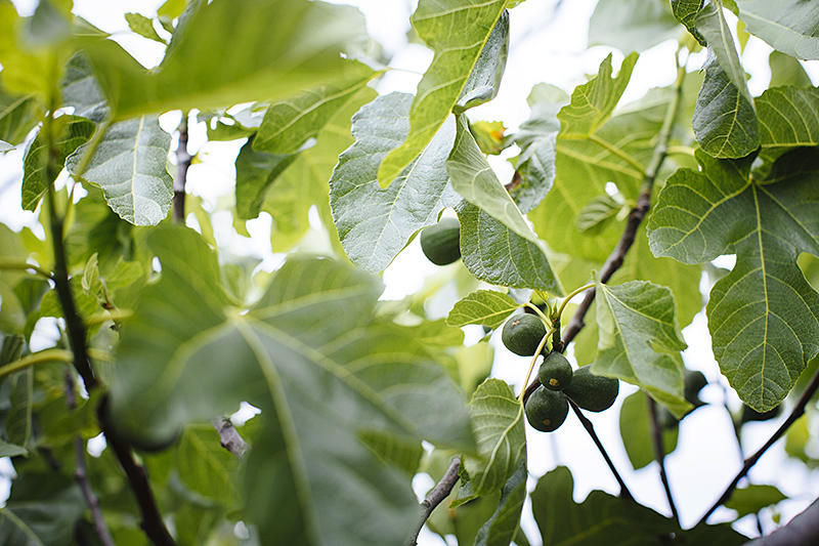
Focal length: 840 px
Prompt: Jaw opening for the unripe fig located at (592,389)?
Response: My estimate is 1.3 inches.

Prompt: How wide should I open the fingers to get around the lobed leaf located at (397,202)?
Response: About 3.5 inches across.

Prompt: Looking at the blurred leaf located at (290,389), how wide is it?
Response: Something like 7.1 inches.

Prompt: From the image, estimate how long the backlit leaf located at (641,340) really is.
Response: 3.3 inches, roughly.

Prompt: Which one is closer up, the blurred leaf located at (290,389) or the lobed leaf located at (397,202)?
Response: That's the blurred leaf.

Prompt: Ranking the cluster of figs and the thin twig located at (660,455) by distance from the camera, which comes out farther?
Response: The thin twig, it's more distant.

